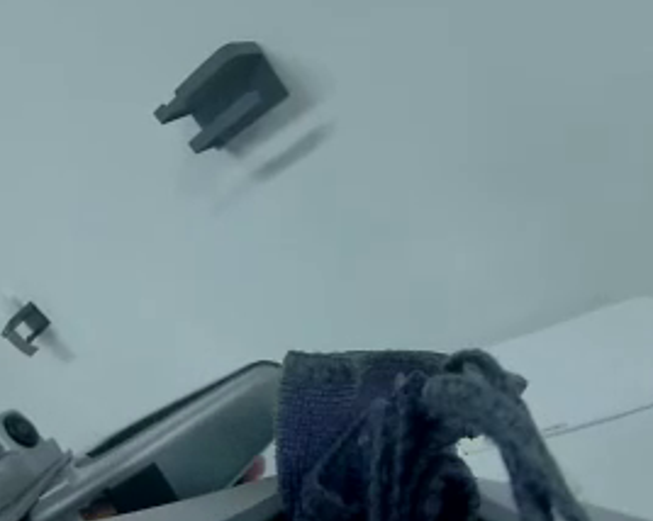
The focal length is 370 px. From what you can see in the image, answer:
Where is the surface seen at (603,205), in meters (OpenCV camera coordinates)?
(0.453, -0.099, 0.509)

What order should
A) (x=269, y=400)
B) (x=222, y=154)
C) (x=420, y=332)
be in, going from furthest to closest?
(x=420, y=332), (x=222, y=154), (x=269, y=400)

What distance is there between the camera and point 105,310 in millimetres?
999

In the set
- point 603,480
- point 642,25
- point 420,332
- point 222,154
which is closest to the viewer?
point 603,480

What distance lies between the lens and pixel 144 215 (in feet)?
2.564

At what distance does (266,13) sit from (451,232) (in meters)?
0.466

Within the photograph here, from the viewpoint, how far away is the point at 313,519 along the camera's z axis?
0.072m

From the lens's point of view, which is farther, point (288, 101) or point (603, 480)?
point (288, 101)

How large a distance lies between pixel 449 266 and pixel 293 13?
1.628ft

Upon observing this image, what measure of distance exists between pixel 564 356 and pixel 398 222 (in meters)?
0.354

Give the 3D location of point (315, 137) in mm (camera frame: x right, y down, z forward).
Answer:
(-20, -204, 599)

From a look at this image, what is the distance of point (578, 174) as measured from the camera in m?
0.499

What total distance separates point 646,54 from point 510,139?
0.246 meters

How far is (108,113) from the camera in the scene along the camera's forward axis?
0.674 m

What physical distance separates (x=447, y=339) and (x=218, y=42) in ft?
2.312

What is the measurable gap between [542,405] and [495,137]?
0.408 meters

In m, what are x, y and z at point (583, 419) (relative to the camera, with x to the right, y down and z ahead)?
(0.337, 0.210, 0.389)

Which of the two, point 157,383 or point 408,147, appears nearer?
point 408,147

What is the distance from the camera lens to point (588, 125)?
1.509ft

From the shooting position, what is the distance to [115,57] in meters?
0.609

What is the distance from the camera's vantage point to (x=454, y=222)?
606 millimetres

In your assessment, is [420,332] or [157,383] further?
[157,383]

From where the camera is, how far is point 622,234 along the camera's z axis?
520 millimetres
